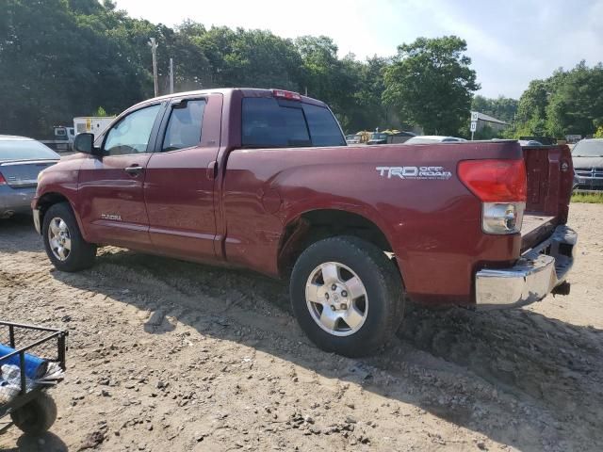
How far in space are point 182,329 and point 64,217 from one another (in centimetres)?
234

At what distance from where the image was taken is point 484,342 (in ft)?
12.6

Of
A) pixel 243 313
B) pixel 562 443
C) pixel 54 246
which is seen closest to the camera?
pixel 562 443

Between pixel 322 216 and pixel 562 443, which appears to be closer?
pixel 562 443

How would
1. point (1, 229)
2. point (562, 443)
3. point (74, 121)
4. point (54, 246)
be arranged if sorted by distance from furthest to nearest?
point (74, 121)
point (1, 229)
point (54, 246)
point (562, 443)

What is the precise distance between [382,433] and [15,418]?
1925 mm

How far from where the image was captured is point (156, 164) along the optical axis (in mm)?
4461

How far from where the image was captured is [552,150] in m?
4.12

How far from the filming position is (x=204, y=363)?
3439 millimetres

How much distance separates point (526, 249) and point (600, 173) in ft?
39.8

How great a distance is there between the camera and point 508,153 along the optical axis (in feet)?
9.17

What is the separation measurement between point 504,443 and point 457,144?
164 centimetres

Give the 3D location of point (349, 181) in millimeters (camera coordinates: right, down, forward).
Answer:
(312, -293, 3277)

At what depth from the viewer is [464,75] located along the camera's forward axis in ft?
215

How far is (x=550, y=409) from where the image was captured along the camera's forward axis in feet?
9.71

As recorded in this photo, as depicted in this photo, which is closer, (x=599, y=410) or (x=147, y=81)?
(x=599, y=410)

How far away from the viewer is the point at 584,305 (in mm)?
4852

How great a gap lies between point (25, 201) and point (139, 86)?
48.8 metres

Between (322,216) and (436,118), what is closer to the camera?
(322,216)

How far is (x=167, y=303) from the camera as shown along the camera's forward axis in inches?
179

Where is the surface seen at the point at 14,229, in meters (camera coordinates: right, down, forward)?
(-4.67, 0.05, 8.13)

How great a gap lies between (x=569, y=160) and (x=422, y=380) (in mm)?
2327

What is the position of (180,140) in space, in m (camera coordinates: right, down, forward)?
(-1.08, -0.76, 4.44)
